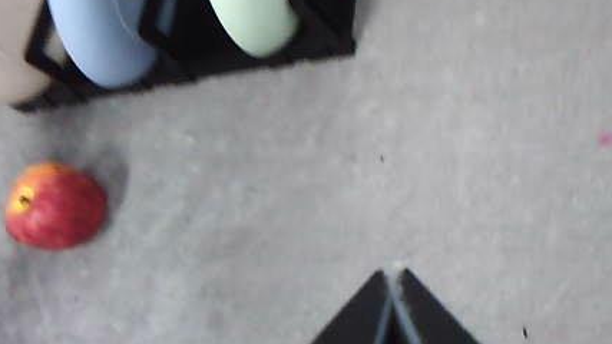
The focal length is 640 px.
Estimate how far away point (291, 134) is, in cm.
52.7
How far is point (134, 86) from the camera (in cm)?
61.6
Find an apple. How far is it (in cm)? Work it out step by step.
Position in the image: (58, 205)
Endpoints: (43, 247), (70, 166)
Size in the image = sqrt((70 - 43)^2 + (247 - 166)^2) = 85 px
True size: about 7.1 cm
Distance from the camera = focal length * true size / size in the image = 640 * 7.1 / 85 = 53.5 cm
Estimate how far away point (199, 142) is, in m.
0.57
